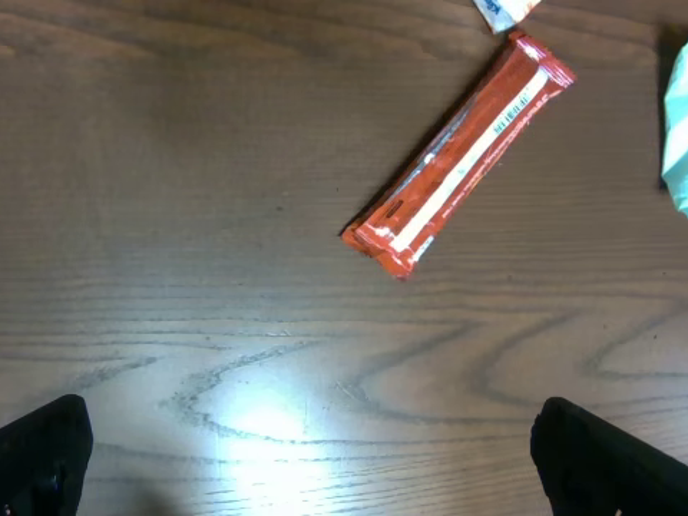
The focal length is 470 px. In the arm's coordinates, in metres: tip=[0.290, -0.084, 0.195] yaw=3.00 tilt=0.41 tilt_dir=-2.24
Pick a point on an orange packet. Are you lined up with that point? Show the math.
Orange packet: at (396, 228)
Where the gripper would land: (236, 277)
Offset right in the image: about 0.098 m
Offset up in the image: about 0.032 m
Image right, in the arm's axes = (cos(yaw), sin(yaw)) = (cos(3.00), sin(3.00)) = (-0.990, 0.141)
Image up, in the arm's axes = (-sin(yaw), cos(yaw)) = (-0.141, -0.990)
Move = offset right * image right + offset up * image up = 0.098 * (-0.990, 0.141) + 0.032 * (-0.141, -0.990) = (-0.102, -0.018) m
New position = tip + move = (0.290, -0.084) + (-0.102, -0.018) = (0.188, -0.102) m
Length of the move = sqrt((-0.102)^2 + (-0.018)^2) = 0.104 m
Lined up (within 0.02 m)? 0.104 >= 0.02, so no
